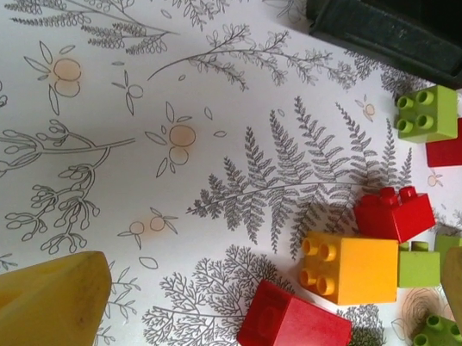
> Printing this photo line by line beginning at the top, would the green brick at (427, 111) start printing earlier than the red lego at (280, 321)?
yes
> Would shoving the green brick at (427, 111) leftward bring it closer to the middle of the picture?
yes
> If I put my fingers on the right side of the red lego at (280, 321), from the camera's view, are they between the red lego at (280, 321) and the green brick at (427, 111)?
yes
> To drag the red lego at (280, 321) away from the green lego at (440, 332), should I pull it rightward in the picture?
no
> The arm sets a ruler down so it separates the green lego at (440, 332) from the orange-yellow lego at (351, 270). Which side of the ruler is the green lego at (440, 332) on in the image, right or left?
right
